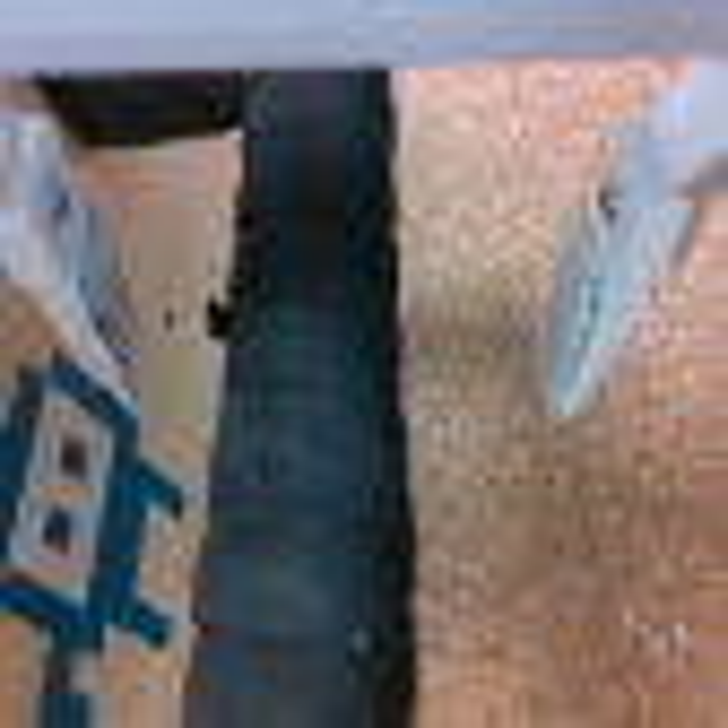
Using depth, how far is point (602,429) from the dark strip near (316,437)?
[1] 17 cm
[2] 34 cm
[1]
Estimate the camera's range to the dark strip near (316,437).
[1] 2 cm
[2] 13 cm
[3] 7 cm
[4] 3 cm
[2]
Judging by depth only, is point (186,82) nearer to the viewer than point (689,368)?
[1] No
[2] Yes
[2]
